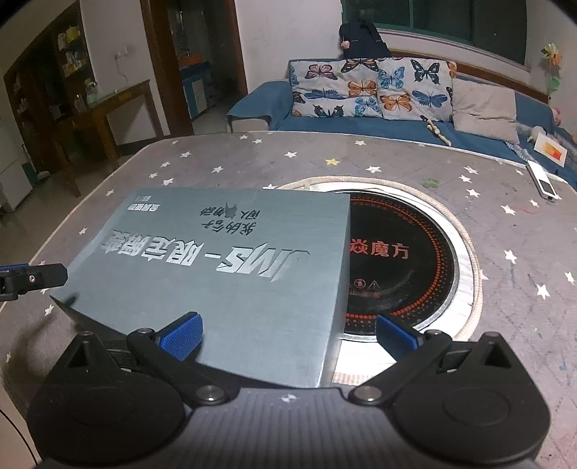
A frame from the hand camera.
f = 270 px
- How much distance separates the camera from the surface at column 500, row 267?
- 25.3 cm
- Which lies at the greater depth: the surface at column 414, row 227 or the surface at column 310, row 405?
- the surface at column 414, row 227
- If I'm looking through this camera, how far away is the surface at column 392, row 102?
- 145.6 cm
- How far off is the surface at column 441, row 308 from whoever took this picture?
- 23.5 cm
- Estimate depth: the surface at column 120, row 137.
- 233.8 cm
